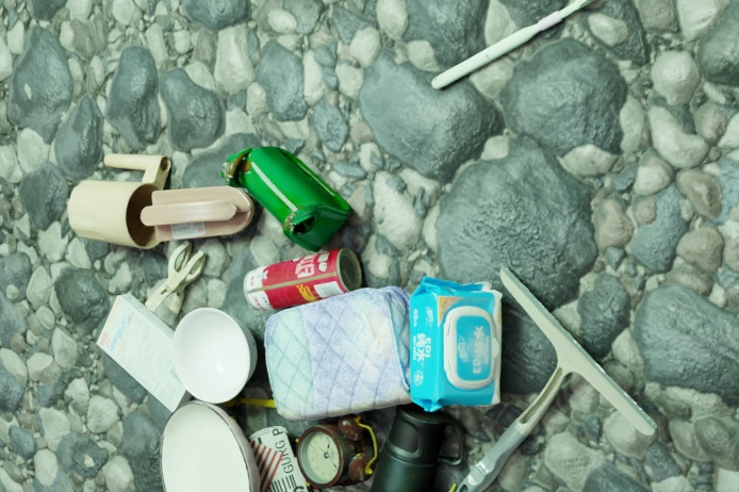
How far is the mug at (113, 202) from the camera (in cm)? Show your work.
Edge pixels: (72, 189), (165, 188)
Real span ≈ 11.9 cm
Span in the image = √((165 − 72)² + (189 − 188)²) = 93 px
Focal length ≈ 980 px
Distance from the camera = focal length × real span ÷ span in the image = 980 × 11.9 ÷ 93 = 125.4 cm
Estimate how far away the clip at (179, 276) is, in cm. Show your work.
Edge pixels: (189, 241), (151, 312)
Real span ≈ 10.4 cm
Span in the image = √((189 − 151)² + (312 − 241)²) = 81 px
Distance from the camera = focal length × real span ÷ span in the image = 980 × 10.4 ÷ 81 = 125.8 cm
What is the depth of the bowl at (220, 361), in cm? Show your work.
Edge pixels: (215, 308), (215, 404)
Real span ≈ 12.0 cm
Span in the image = 404 − 308 = 96 px
Distance from the camera = focal length × real span ÷ span in the image = 980 × 12.0 ÷ 96 = 122.5 cm
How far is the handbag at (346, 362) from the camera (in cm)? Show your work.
Edge pixels: (264, 353), (409, 353)
Real span ≈ 16.5 cm
Span in the image = 409 − 264 = 145 px
Distance from the camera = focal length × real span ÷ span in the image = 980 × 16.5 ÷ 145 = 111.5 cm
